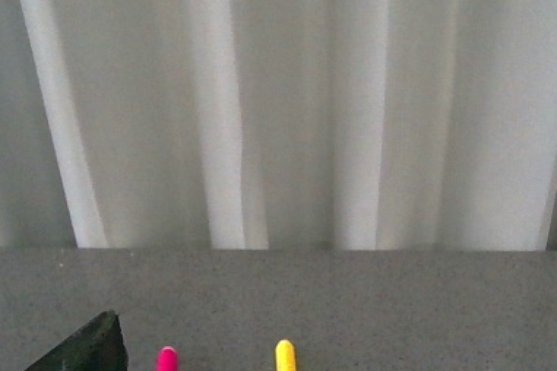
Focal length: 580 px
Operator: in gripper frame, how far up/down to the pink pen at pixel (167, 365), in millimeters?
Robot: down 285 millimeters
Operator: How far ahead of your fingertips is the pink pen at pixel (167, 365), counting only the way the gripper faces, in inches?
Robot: ~10.6 inches
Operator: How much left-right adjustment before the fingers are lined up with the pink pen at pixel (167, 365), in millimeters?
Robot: left 123 millimeters
